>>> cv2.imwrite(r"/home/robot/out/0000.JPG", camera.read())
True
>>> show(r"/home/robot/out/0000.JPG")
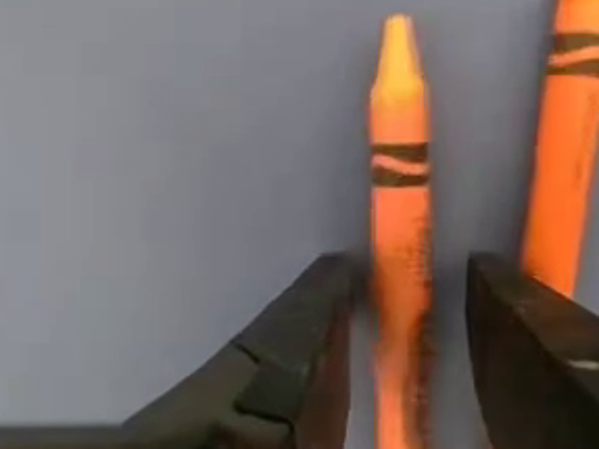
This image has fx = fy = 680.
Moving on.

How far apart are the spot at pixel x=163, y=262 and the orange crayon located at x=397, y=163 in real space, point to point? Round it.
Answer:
4 centimeters.
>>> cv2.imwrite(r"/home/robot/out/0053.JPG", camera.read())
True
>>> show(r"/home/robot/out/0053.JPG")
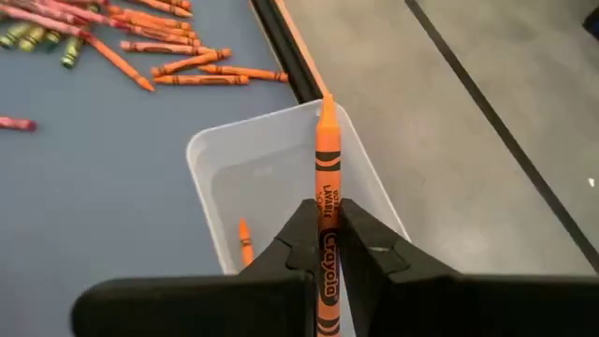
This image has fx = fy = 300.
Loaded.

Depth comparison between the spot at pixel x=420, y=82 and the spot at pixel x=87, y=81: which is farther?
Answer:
The spot at pixel x=420, y=82.
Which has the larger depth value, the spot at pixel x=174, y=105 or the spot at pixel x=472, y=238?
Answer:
The spot at pixel x=472, y=238.
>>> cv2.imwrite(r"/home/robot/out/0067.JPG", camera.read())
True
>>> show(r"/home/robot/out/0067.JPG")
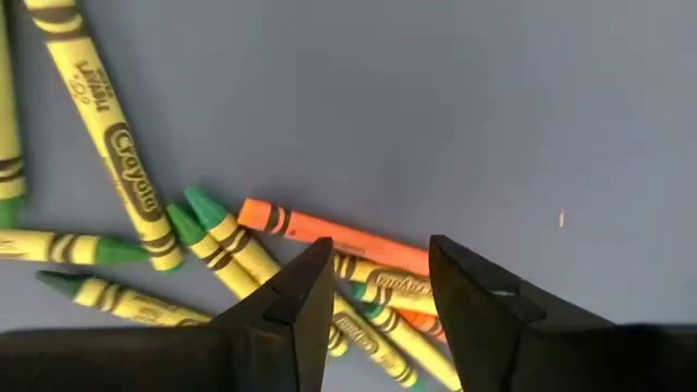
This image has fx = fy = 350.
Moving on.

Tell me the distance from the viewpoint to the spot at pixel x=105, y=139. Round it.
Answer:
9 centimeters.
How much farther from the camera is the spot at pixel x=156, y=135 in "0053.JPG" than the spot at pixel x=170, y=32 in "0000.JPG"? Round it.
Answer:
18 centimeters.
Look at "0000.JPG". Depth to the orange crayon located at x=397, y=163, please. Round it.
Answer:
9 centimeters.
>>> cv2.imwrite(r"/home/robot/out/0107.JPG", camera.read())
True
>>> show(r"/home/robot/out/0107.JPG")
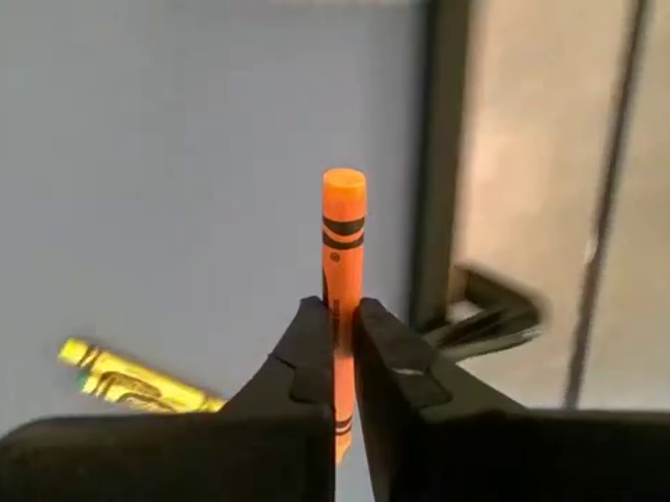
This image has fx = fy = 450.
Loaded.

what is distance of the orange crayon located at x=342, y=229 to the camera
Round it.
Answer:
9 centimeters.
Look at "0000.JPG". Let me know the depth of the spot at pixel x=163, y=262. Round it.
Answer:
11 centimeters.
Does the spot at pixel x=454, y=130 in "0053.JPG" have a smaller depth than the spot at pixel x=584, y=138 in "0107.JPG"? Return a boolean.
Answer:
False
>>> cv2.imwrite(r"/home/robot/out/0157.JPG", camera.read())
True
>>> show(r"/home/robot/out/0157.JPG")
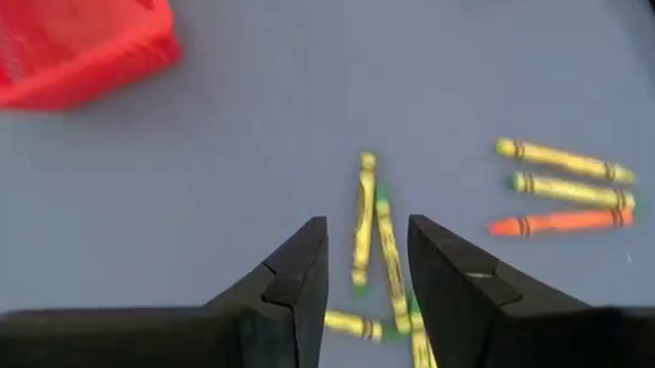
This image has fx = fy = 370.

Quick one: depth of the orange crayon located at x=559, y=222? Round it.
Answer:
23 centimeters.
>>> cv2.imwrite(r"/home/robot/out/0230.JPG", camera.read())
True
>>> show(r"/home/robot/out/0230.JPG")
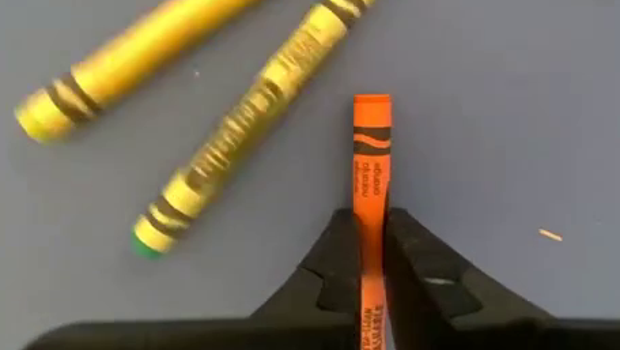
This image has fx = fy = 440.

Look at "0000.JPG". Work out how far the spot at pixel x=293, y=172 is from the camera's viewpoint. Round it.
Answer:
10 centimeters.
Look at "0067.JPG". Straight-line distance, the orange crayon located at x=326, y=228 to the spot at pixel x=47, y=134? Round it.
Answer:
8 centimeters.
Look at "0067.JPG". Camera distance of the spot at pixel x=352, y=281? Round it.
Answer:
12 centimeters.
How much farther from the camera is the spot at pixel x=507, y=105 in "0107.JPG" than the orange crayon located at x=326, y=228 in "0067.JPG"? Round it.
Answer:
14 centimeters.
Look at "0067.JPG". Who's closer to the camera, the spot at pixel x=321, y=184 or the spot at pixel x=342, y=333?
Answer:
The spot at pixel x=321, y=184.
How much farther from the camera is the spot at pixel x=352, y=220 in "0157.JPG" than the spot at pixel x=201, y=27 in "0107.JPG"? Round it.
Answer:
6 centimeters.
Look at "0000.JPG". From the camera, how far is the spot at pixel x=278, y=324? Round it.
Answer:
8 centimeters.
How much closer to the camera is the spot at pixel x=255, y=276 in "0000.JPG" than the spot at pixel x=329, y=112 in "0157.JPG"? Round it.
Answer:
13 centimeters.
